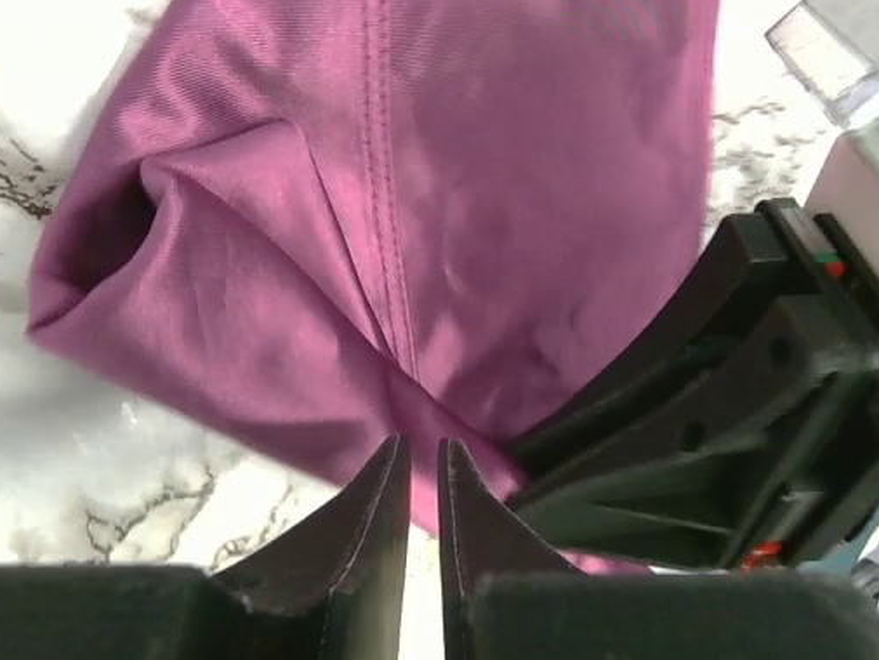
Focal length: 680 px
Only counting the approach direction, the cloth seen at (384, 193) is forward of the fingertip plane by 3 inches.
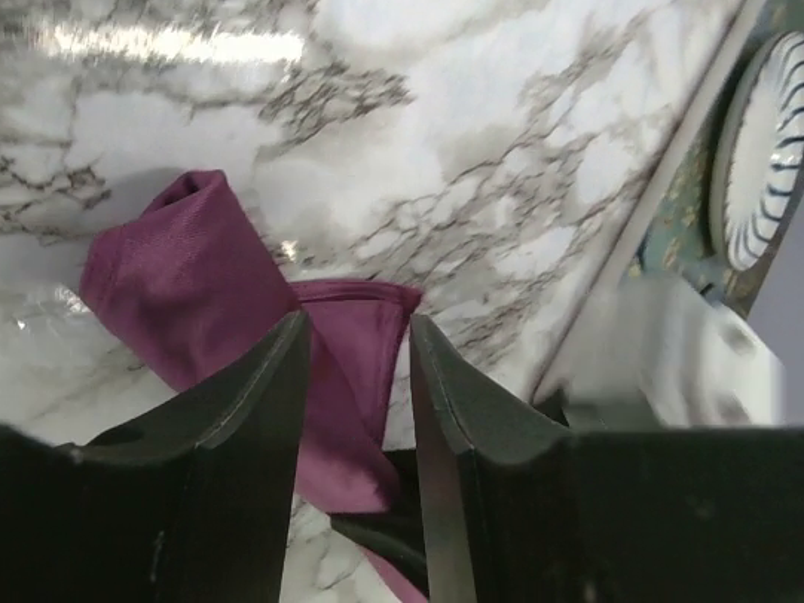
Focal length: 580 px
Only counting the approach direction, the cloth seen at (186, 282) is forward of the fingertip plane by 1 inch.
